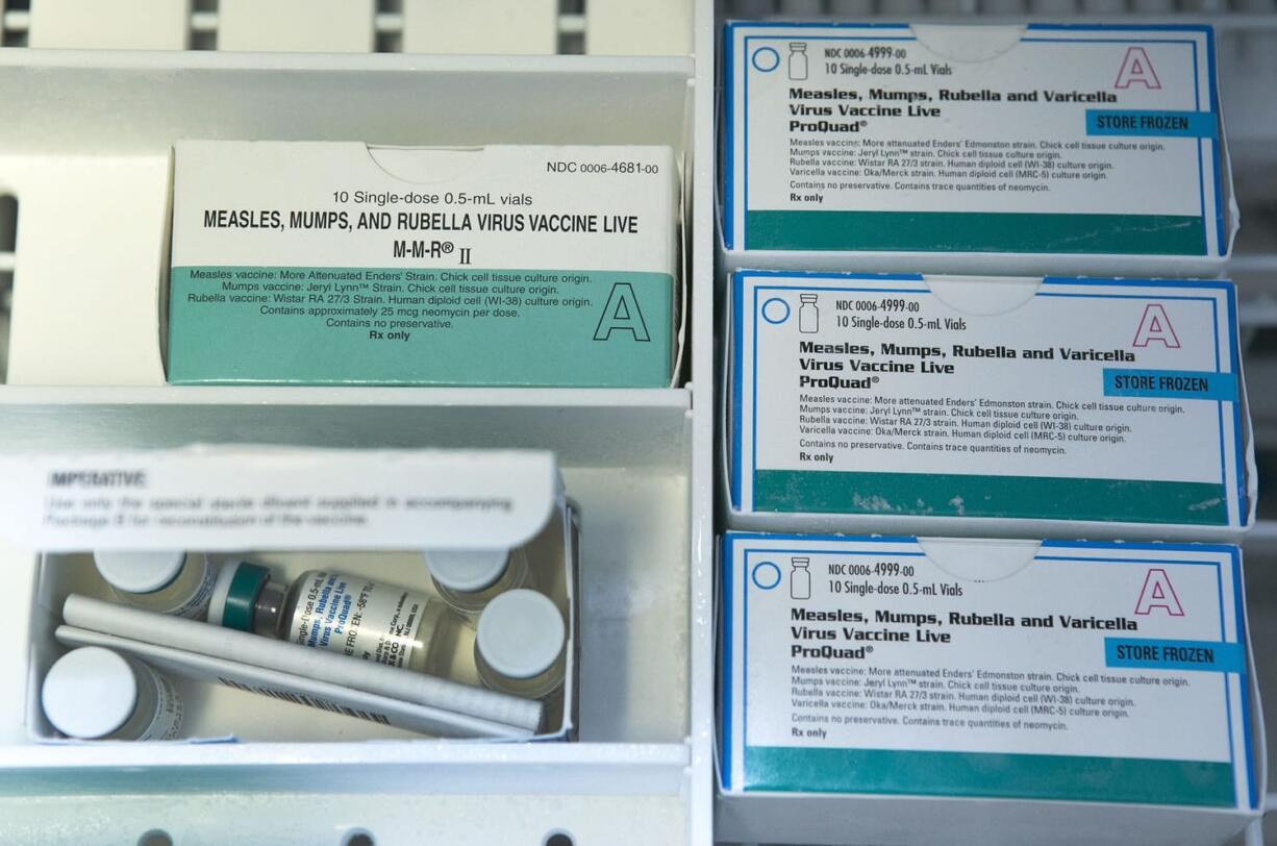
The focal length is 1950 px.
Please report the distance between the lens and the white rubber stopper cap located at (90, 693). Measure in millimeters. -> 293 millimeters from the camera.
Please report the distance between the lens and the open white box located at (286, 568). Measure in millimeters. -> 326 millimeters from the camera.
